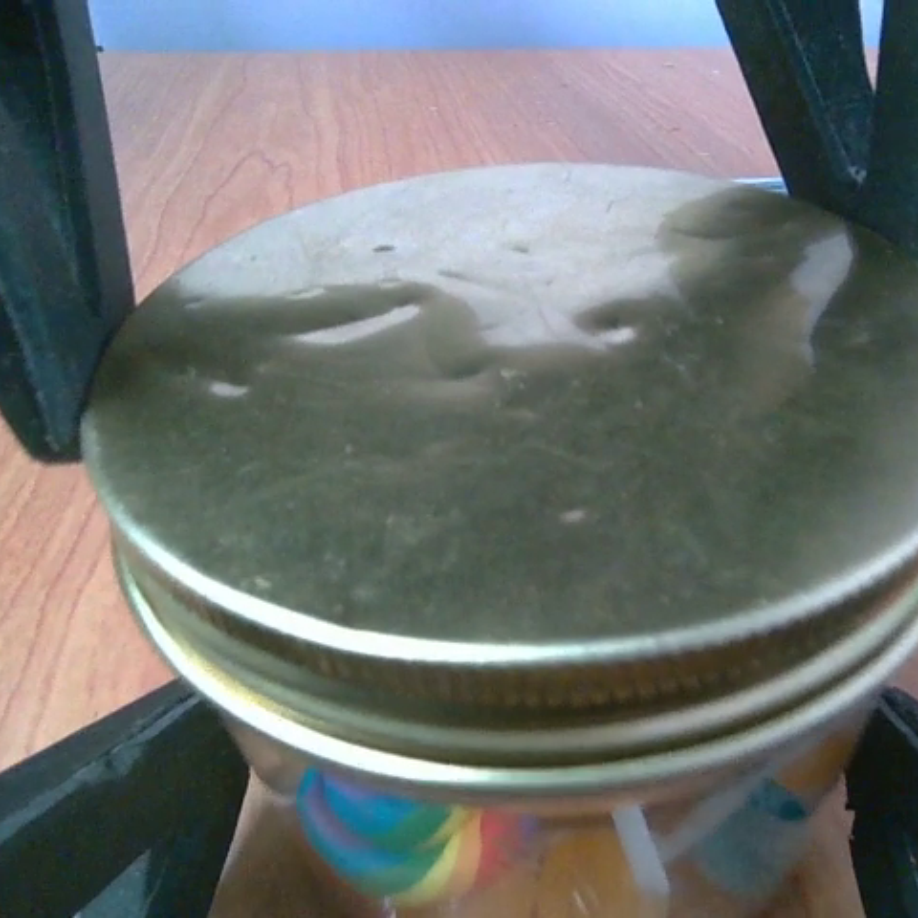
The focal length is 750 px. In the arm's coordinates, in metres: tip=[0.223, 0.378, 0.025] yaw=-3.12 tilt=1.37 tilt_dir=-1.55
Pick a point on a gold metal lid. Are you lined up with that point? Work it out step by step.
Gold metal lid: at (542, 423)
Spot straight below the gripper: (550, 723)
Gap right in the picture ~ -0.002 m
Gap up in the picture ~ -0.009 m (measured in the arm's xy plane; from this camera angle, the point appears above the landing spot)
Picture right, in the arm's axes = (cos(yaw), sin(yaw)) = (cos(-3.12), sin(-3.12)) = (-1.000, -0.022)
Picture up, in the arm's axes = (-sin(yaw), cos(yaw)) = (0.022, -1.000)
Move = gap right * picture right + gap up * picture up = -0.002 * (-1.000, -0.022) + (-0.009) * (0.022, -1.000) = (0.002, 0.009) m
New position = tip + move = (0.223, 0.378) + (0.002, 0.009) = (0.225, 0.387) m
Distance to move = sqrt(0.002**2 + 0.009**2) = 0.009 m
Lined up (within 0.02 m)? 0.009 < 0.02, so yes
